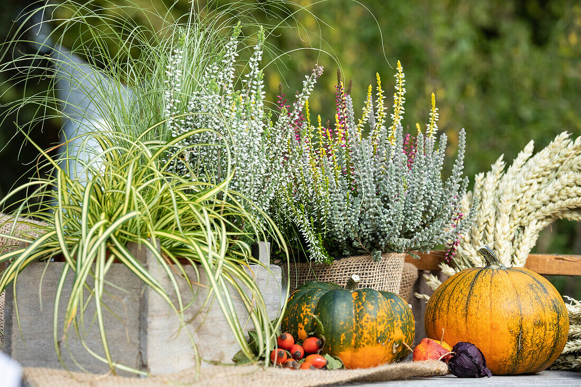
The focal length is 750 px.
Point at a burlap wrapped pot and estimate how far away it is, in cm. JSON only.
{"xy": [349, 266], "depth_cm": 83.8}
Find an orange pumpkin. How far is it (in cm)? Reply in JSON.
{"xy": [500, 315], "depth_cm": 78.2}
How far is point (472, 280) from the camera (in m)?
0.817
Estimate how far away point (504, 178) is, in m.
1.008
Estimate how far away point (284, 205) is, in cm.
82.5
